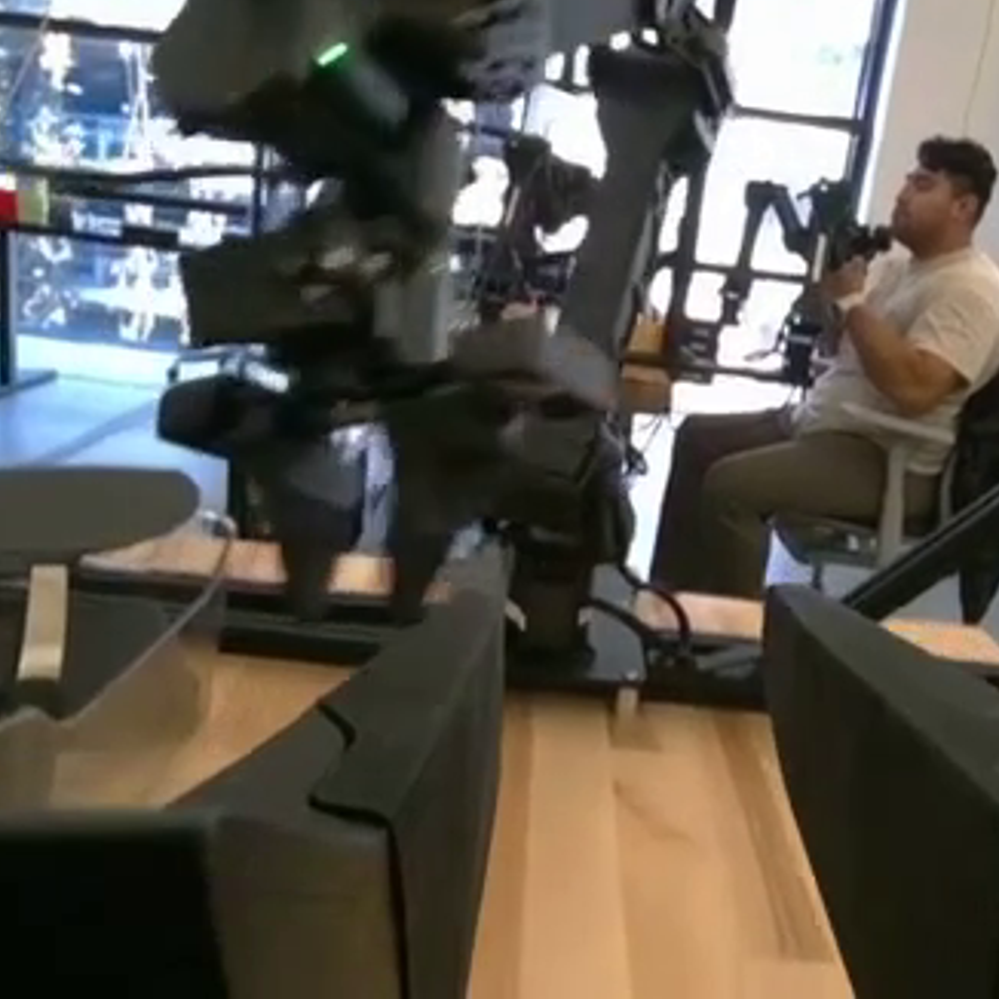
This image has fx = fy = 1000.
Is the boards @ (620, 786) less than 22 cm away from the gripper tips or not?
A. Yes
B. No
B
